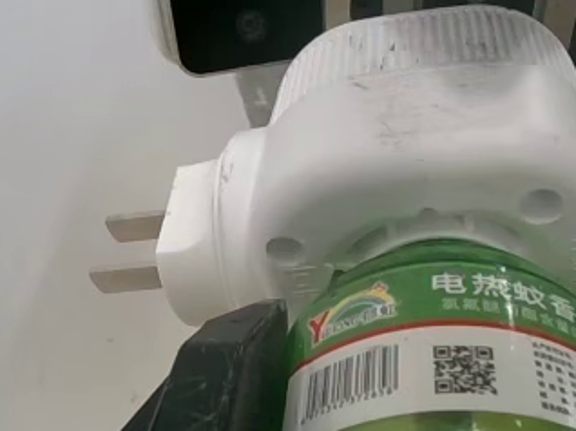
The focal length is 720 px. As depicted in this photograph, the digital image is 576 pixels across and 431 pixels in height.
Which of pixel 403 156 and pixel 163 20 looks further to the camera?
pixel 163 20

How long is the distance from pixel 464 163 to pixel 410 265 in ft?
0.059

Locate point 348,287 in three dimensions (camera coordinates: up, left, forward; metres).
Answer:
(-0.008, -0.007, 0.082)

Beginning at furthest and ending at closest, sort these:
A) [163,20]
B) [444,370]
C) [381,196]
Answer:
[163,20]
[381,196]
[444,370]

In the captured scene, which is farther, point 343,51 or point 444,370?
point 343,51

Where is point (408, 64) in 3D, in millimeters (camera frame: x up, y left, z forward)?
(22, -18, 104)

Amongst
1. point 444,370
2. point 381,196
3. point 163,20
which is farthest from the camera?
point 163,20

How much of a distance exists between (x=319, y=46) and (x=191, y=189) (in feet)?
0.108

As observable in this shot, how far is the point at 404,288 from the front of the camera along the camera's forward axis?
7.8 cm

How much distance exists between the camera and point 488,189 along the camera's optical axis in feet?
0.299

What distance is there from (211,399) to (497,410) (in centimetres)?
2.8

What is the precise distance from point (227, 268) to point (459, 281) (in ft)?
0.147

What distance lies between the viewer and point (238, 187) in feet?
0.372

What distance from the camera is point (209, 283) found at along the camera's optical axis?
4.48 inches

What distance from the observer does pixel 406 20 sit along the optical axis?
113mm

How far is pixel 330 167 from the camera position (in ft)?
0.308

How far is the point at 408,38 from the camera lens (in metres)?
0.109

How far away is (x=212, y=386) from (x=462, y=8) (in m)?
0.076

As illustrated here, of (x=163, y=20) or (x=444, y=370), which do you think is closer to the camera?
(x=444, y=370)

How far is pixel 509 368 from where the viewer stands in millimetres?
68

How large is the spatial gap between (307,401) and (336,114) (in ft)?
0.138

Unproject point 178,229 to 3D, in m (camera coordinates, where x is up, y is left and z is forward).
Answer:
(-0.002, 0.017, 0.118)

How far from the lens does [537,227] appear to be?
3.66 inches
